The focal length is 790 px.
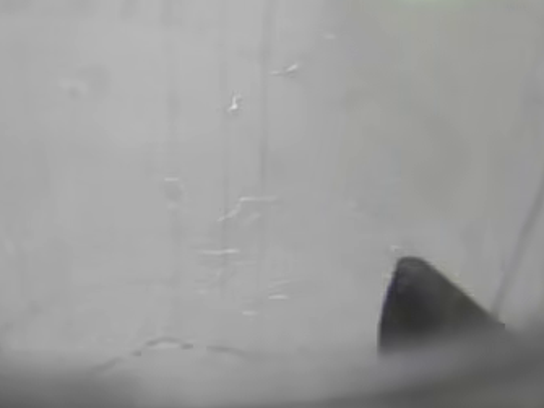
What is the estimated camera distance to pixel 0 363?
123 mm

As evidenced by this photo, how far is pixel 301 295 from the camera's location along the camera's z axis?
5.63 inches

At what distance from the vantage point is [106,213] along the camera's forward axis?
0.154m

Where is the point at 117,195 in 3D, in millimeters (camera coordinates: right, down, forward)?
(-31, -2, 158)

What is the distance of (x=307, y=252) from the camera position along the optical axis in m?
0.150

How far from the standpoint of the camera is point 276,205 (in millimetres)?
158

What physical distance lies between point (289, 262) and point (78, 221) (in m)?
0.041

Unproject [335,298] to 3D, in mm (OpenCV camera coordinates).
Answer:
(11, 16, 143)

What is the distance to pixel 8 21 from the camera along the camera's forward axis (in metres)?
0.194

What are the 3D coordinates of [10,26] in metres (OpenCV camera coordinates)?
(-0.065, -0.044, 0.192)

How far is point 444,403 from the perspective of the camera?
9.7 centimetres

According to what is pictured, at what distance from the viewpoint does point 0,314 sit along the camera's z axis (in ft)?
0.443

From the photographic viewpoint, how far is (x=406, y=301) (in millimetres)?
110
